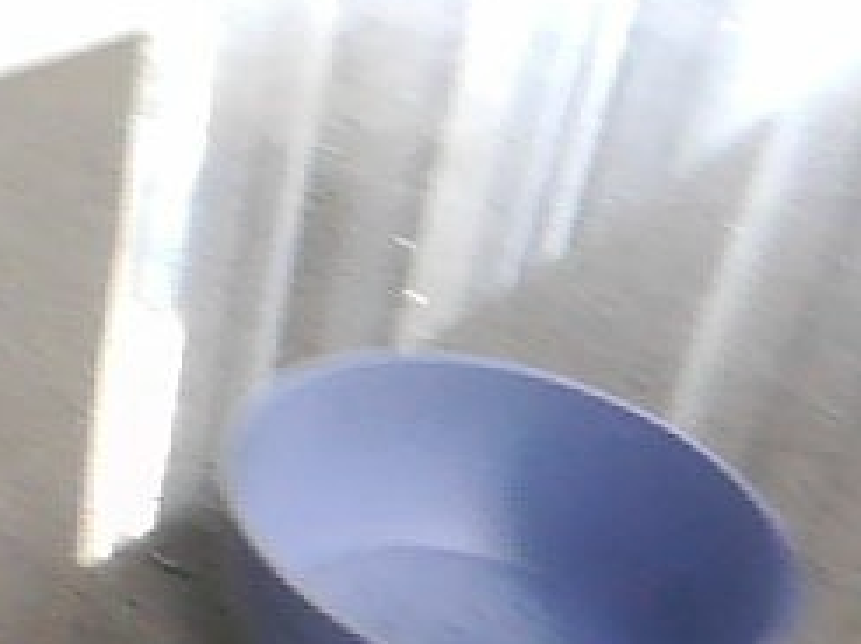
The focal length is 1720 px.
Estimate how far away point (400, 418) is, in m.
0.48
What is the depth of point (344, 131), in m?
0.78
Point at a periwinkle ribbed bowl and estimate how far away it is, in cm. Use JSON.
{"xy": [509, 593], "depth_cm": 49.7}
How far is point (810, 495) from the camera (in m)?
0.60
